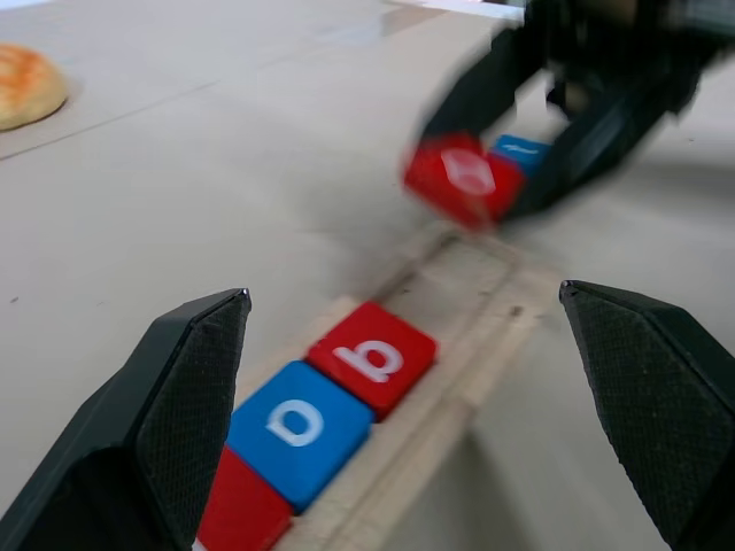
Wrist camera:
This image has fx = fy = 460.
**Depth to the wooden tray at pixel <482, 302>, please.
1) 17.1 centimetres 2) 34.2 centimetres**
1

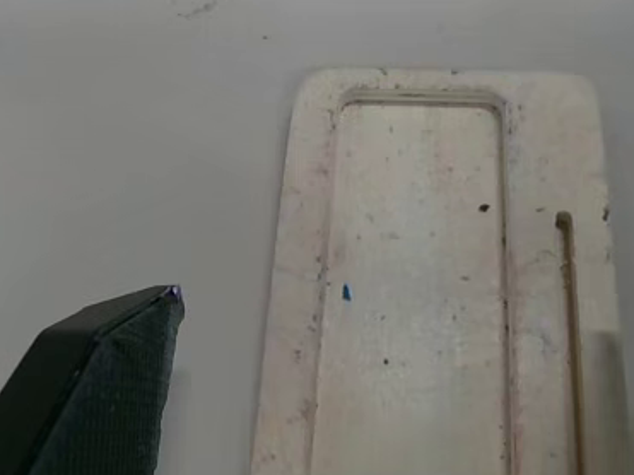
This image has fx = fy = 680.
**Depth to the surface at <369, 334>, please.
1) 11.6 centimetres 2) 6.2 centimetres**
1

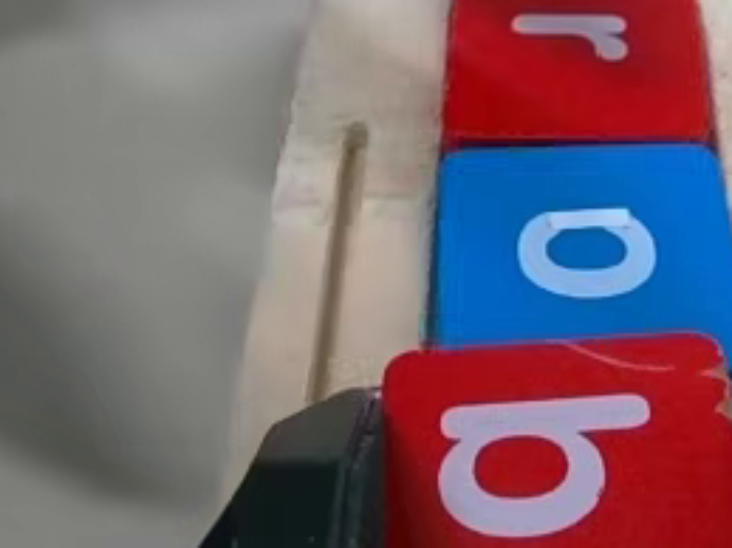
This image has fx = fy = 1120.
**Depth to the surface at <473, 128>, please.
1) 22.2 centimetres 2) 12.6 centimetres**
2

